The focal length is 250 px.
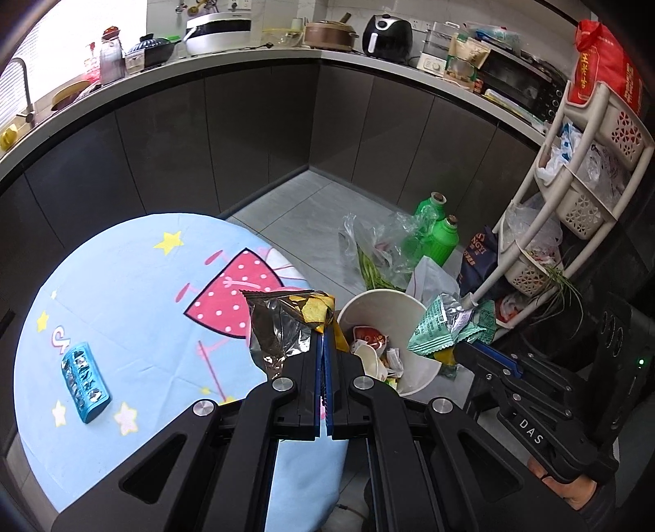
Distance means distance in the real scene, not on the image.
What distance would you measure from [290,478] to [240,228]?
34.4 centimetres

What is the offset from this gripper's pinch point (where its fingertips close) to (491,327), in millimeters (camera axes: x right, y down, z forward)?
(169, 18, 74)

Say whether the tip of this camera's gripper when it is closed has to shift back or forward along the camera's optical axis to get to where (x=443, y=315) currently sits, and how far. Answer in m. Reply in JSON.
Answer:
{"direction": "forward", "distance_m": 0.049}

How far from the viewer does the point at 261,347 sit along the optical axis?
0.132 metres

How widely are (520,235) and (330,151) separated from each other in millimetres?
1121

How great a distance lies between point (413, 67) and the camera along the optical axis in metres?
0.914

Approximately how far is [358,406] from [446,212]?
1.314 metres

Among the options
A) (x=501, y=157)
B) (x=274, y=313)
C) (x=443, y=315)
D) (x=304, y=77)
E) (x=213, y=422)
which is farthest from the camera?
(x=304, y=77)

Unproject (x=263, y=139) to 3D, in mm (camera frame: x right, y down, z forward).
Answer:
(-276, -654, 1063)

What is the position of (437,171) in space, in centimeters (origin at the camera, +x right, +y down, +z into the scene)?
(56.4, -50.2, 105.3)

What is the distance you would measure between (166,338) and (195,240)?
0.158 m

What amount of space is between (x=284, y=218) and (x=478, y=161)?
38.86 inches

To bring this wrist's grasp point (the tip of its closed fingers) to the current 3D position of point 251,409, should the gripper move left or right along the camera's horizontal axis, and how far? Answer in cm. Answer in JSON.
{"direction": "left", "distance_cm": 2.1}

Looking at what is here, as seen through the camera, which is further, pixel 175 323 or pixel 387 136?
pixel 387 136

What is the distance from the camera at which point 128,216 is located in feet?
2.270

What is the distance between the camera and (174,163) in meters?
0.750

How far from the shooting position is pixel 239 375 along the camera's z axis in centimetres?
24.3

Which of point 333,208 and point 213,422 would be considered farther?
point 333,208

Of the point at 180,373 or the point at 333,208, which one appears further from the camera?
the point at 333,208

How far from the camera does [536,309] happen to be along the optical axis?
24.40 inches

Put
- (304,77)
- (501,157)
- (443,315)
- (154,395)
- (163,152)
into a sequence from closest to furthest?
(443,315), (154,395), (163,152), (501,157), (304,77)

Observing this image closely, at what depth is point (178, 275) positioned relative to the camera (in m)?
0.307

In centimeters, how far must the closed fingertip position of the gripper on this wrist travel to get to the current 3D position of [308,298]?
2.3

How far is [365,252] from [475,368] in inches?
35.96

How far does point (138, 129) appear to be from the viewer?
1.765ft

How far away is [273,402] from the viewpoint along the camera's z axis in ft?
0.231

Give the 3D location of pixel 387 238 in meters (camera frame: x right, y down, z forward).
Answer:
(0.268, -0.150, 0.991)
